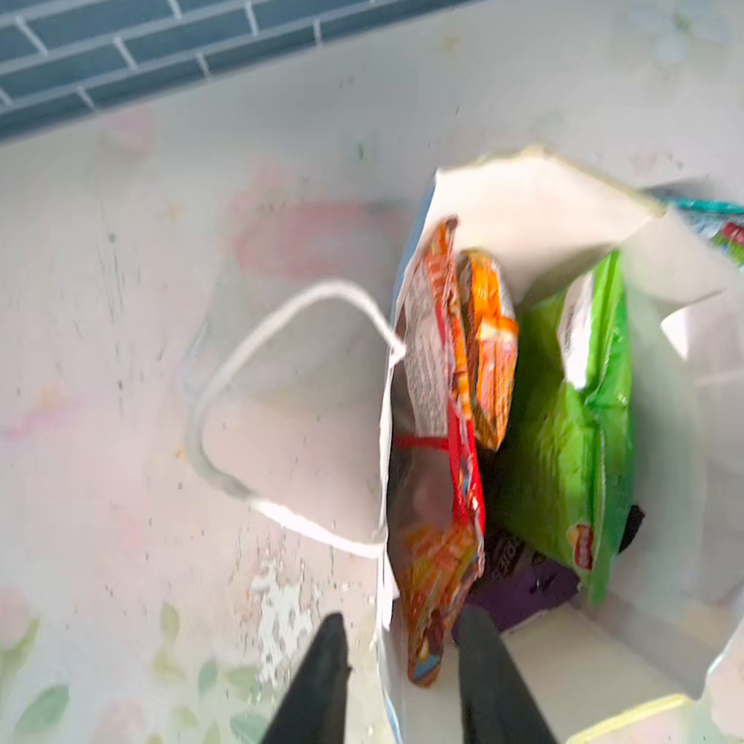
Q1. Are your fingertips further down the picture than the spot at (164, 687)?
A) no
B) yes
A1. A)

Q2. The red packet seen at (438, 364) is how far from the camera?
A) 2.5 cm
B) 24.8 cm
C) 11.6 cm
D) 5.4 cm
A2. B)

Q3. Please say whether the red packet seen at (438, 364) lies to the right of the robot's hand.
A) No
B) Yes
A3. B)

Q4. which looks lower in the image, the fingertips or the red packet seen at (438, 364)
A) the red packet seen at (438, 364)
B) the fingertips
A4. B)

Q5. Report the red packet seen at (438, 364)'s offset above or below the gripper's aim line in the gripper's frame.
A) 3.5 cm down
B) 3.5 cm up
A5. A)

